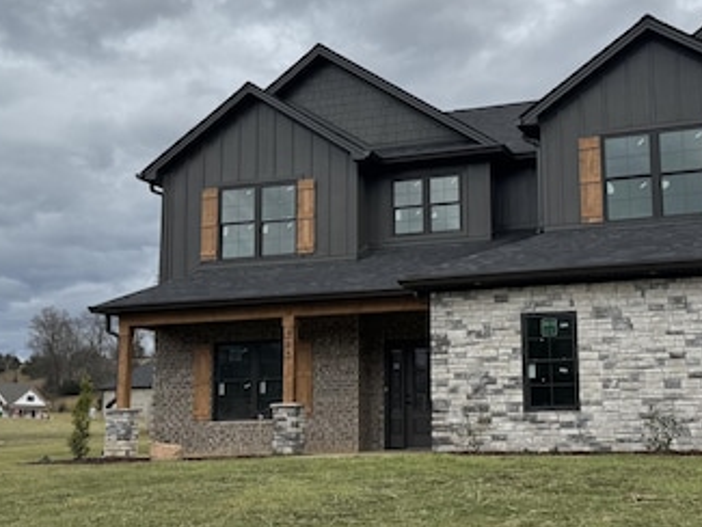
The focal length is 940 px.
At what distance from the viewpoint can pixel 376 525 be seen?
8.35 meters

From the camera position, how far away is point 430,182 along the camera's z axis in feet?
64.3

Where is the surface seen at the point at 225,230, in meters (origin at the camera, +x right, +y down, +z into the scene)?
(-2.69, -0.73, 20.50)

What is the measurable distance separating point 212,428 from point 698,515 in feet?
42.2

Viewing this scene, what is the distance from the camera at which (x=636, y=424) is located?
1416 cm

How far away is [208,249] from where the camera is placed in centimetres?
2050

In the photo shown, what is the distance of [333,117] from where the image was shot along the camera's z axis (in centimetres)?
2097

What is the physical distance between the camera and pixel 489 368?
15.3 meters

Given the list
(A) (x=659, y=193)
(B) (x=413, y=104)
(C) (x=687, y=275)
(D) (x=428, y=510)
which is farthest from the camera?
(B) (x=413, y=104)

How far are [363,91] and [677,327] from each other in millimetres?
9534

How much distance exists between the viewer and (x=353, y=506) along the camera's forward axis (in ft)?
31.2

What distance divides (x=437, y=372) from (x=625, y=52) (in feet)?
22.8

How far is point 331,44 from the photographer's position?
71.3ft

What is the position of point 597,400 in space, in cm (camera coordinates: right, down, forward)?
(386, 215, 1444)

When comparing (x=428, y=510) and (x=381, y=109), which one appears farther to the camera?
(x=381, y=109)

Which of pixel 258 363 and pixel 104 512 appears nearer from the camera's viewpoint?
pixel 104 512

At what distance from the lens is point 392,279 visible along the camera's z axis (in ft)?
56.2

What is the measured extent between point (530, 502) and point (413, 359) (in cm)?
950

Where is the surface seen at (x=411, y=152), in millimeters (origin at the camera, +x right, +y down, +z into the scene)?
(1276, -2330, 19522)

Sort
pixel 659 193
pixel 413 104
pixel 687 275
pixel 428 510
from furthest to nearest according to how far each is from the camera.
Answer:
pixel 413 104, pixel 659 193, pixel 687 275, pixel 428 510

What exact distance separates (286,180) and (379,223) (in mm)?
2190

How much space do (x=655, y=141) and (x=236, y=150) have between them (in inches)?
351

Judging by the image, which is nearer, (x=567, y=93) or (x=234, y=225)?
(x=567, y=93)
